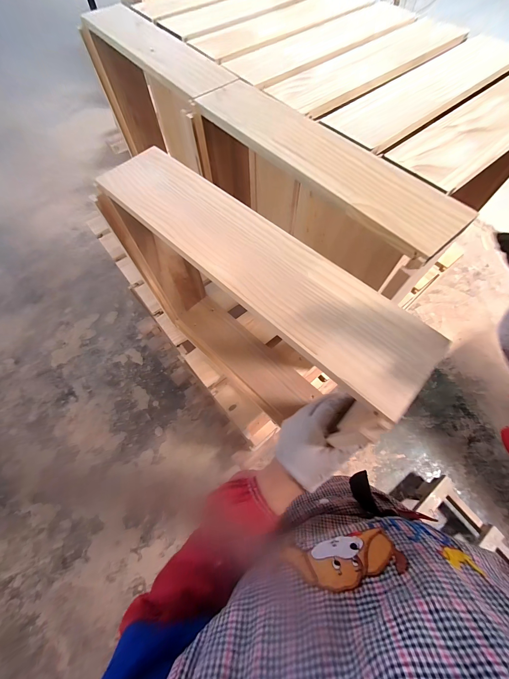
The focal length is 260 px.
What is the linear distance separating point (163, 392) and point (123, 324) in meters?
0.50

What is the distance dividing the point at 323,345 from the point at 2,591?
173.7 centimetres

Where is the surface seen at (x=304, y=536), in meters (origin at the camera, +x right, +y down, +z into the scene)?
(0.056, 0.220, 0.286)

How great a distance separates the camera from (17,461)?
130.3cm

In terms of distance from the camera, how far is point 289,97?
1.312 feet

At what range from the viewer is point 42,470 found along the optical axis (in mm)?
1278

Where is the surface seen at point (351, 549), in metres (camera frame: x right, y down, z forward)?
(0.093, 0.202, 0.246)

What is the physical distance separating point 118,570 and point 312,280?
4.875 feet

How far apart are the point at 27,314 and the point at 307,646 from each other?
6.672ft

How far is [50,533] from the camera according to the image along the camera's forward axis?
112.9 cm

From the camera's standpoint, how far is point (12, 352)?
147.8 cm

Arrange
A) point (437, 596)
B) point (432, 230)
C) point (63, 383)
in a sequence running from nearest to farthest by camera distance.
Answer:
1. point (437, 596)
2. point (432, 230)
3. point (63, 383)

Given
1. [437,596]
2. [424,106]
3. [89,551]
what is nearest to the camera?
[437,596]

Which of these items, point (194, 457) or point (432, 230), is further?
point (194, 457)

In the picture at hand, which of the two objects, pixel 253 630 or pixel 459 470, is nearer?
pixel 253 630

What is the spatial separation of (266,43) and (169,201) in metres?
0.44

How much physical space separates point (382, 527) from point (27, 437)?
170.1cm

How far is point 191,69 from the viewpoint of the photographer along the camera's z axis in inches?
17.28

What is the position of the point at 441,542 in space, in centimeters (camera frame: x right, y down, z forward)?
(17.4, 18.9, 23.8)

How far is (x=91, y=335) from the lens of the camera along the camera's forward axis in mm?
1509

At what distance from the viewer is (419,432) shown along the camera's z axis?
1269 millimetres

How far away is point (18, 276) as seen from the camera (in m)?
1.64
